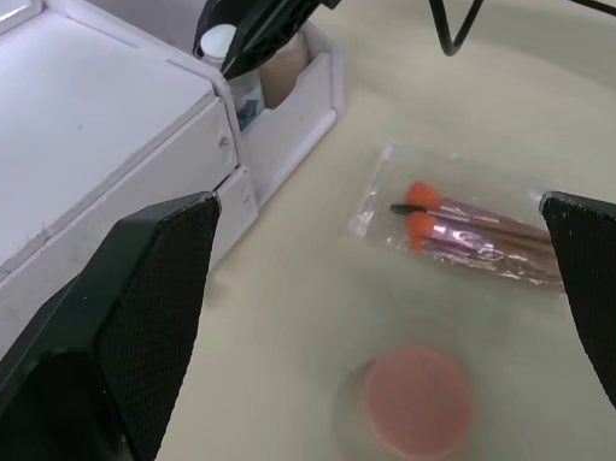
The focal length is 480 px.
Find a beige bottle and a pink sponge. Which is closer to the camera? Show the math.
Beige bottle: pixel (280, 72), depth ≈ 31.9 cm
Pink sponge: pixel (416, 389), depth ≈ 23.9 cm
Compare the depths: 23.9 < 31.9
Closer to the camera: pink sponge
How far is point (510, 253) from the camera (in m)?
0.30
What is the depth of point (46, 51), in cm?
25.8
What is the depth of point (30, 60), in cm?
25.4
